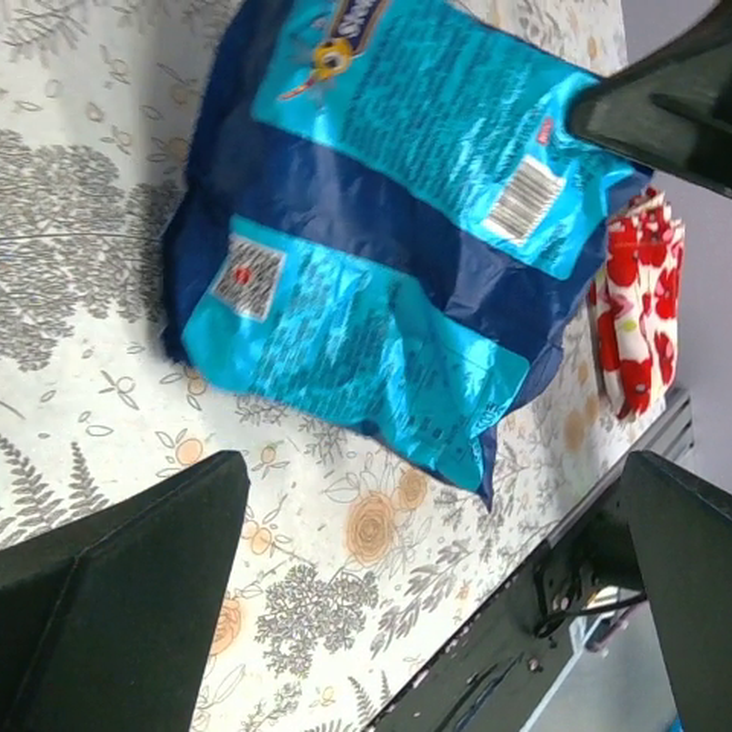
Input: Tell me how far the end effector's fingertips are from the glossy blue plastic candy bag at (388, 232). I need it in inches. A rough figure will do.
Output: 5 in.
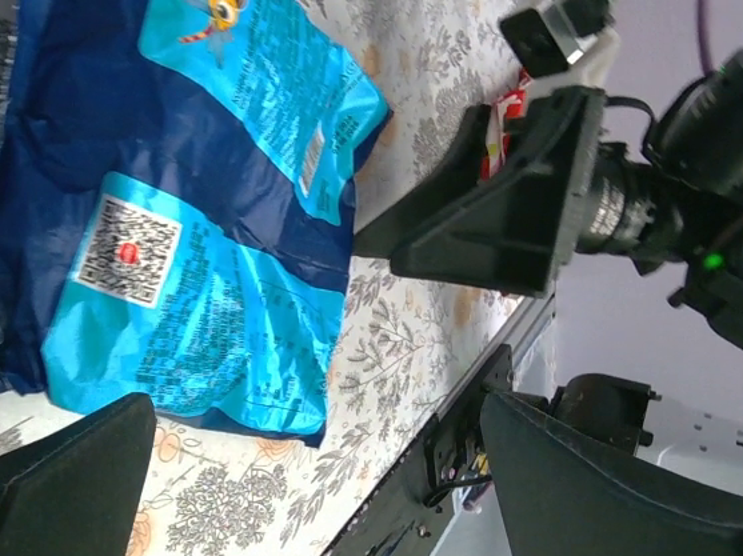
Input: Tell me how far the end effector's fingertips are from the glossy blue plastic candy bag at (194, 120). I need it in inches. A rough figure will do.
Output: 4 in.
